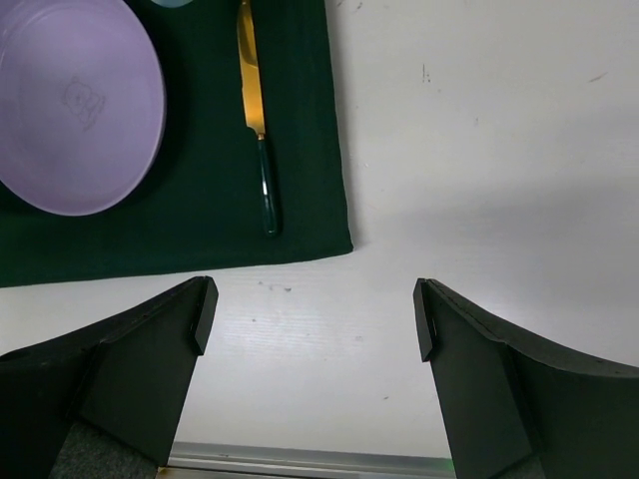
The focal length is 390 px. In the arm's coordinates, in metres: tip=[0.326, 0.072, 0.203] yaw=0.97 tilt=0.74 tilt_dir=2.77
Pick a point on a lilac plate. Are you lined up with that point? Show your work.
Lilac plate: at (83, 104)
Where the gripper would land if lowered vertically: (368, 225)
Offset right in the picture ~ -0.255 m
Offset up in the picture ~ 0.104 m
Picture right, in the arm's axes = (cos(yaw), sin(yaw)) = (cos(0.97), sin(0.97)) = (0.565, 0.825)
Picture up, in the arm's axes = (-sin(yaw), cos(yaw)) = (-0.825, 0.565)
Move = offset right * picture right + offset up * picture up = -0.255 * (0.565, 0.825) + 0.104 * (-0.825, 0.565) = (-0.230, -0.152) m
Goal = tip + move = (0.326, 0.072) + (-0.230, -0.152) = (0.096, -0.080) m
Length of the move = sqrt((-0.230)**2 + (-0.152)**2) = 0.276 m
Lined up (within 0.02 m)? 0.276 >= 0.02, so no
